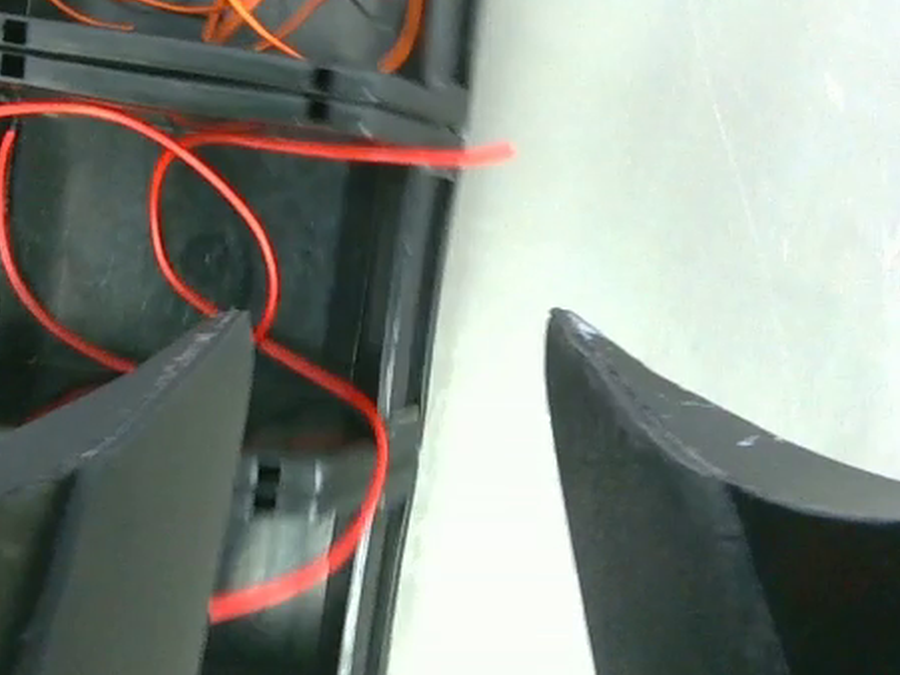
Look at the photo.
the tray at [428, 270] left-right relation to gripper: Right
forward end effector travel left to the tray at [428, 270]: 0.092 m
